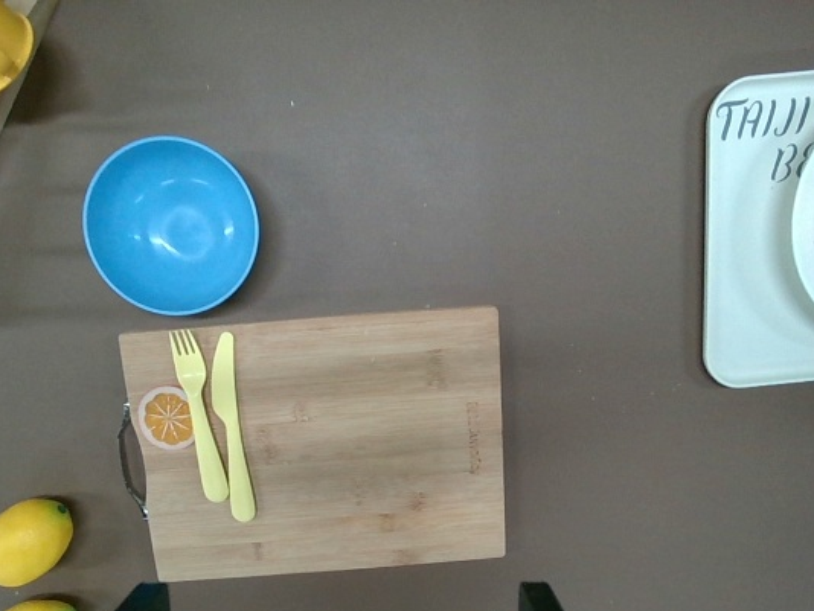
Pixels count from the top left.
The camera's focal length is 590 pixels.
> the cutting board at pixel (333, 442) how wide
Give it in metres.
about 0.323 m
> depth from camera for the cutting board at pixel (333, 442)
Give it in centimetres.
about 52.9 cm
